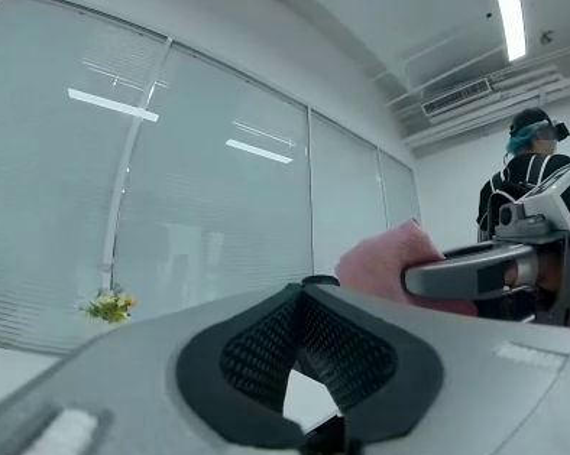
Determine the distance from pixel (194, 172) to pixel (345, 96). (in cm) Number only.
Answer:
172.3
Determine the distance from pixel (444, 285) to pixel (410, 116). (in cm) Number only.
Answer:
347.5
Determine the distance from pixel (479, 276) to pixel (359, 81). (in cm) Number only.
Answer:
273.9
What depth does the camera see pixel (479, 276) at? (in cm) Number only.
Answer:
12.1
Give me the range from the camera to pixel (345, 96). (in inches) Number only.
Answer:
73.8
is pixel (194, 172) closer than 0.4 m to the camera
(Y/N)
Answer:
N
